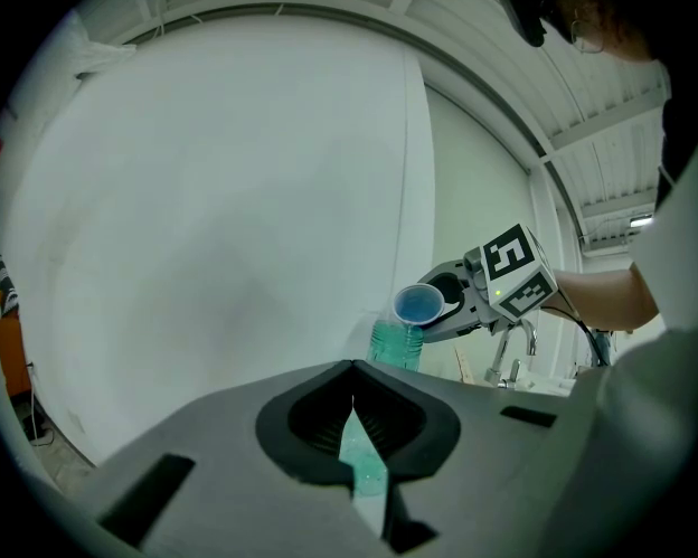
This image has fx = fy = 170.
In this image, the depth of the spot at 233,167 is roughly 25 cm.
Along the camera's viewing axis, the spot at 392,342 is 18 cm out.
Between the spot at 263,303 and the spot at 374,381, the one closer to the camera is the spot at 374,381.
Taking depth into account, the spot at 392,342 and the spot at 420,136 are 55 cm apart.
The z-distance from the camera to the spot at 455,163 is 64 cm.
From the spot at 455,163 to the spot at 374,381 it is 98 cm.
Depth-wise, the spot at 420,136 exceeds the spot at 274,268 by 12 cm.
